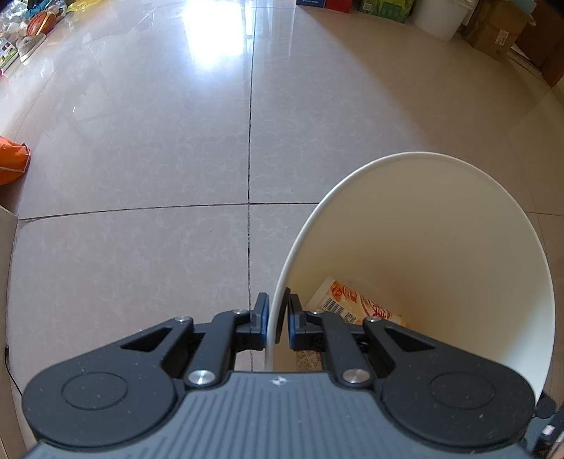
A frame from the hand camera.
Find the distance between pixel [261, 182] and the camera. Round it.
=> Roughly 45 cm
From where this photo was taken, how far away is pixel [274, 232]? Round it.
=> Roughly 42 cm
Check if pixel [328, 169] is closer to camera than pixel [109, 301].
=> No
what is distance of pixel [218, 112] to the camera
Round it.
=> Roughly 50 cm
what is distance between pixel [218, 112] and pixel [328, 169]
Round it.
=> Roughly 26 cm
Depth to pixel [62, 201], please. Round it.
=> Roughly 40 cm
